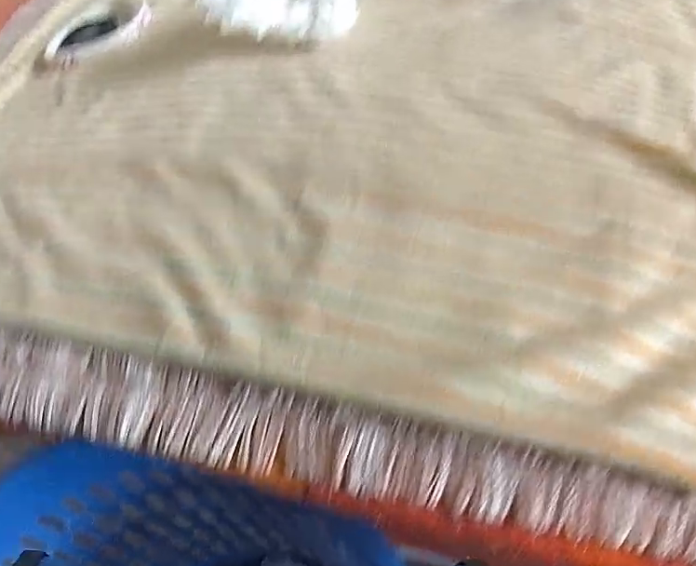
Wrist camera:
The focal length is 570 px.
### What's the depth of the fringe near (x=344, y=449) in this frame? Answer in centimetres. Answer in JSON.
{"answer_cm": 16.5}

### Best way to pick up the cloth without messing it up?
Pinch a fold of the fabric gently and lift slowly, keeping the loose strands along its edge from snagging.

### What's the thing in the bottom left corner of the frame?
It's a bright blue object with rows of small holes or dimples, possibly a plastic chair.

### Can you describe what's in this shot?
A blurry view of a wrinkled tan cloth with a pale fringed edge over an orange-red surface, with a perforated-looking blue object below and a fluffy white item and a small white-rimmed dark oval near the top.

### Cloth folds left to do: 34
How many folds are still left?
34 folds

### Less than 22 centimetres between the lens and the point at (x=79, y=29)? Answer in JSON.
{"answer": false}

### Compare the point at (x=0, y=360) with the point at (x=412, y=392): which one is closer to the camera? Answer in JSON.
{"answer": "point at (x=412, y=392)"}

